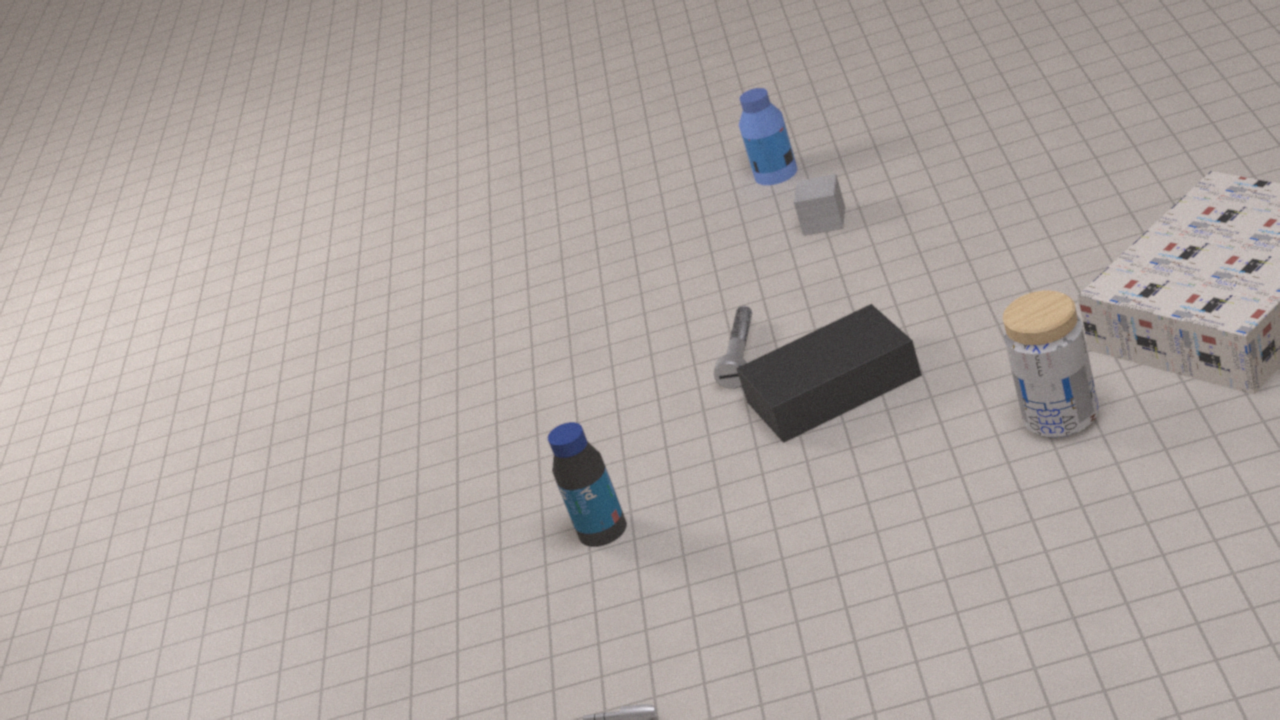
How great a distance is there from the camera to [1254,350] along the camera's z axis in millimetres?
1504

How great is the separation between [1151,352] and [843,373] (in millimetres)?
253

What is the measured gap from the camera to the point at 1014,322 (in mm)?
1505

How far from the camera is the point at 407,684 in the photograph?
60.31 inches

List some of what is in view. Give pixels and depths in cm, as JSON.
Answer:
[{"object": "jar", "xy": [1050, 364], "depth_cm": 150.1}, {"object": "box", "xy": [829, 372], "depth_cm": 164.5}]

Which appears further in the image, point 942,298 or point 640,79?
point 640,79

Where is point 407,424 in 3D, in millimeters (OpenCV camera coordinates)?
(-222, 62, 1849)

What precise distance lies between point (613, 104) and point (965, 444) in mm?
869

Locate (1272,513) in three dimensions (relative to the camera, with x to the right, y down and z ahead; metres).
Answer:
(0.460, 0.112, 1.406)

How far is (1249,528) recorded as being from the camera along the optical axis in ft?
4.592

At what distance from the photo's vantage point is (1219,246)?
159.7cm

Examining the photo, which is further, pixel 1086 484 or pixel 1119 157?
pixel 1119 157

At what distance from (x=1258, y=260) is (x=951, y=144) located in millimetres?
480

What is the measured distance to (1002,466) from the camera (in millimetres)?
1539

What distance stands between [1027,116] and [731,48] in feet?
1.534

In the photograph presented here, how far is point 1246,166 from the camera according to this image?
70.55 inches

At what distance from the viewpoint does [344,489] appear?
70.41 inches

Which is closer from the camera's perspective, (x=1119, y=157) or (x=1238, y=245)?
(x=1238, y=245)
